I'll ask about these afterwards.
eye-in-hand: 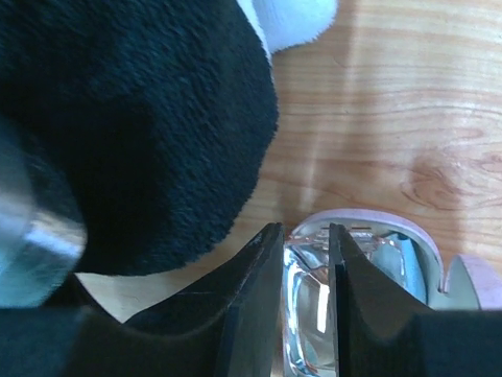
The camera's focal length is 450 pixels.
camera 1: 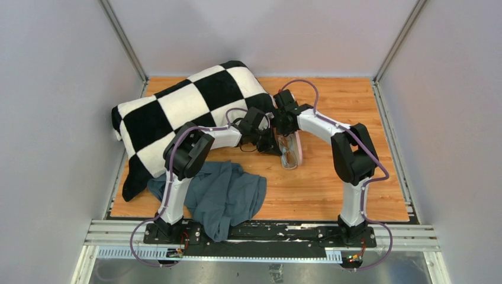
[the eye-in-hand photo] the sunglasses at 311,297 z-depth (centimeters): 17.4
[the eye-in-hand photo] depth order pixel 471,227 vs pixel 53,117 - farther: pixel 471,227
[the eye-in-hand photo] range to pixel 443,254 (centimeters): 17.4
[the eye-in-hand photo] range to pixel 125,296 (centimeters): 21.6
